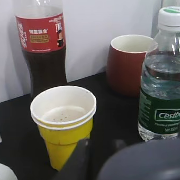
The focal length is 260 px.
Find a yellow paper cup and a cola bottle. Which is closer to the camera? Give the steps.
Yellow paper cup: at (64, 124), depth: about 24.8 cm
Cola bottle: at (40, 40), depth: about 31.3 cm
Depths: 24.8 < 31.3
Closer: yellow paper cup
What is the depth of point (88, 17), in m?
0.43
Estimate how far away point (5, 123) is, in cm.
36.9
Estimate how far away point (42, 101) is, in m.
0.29
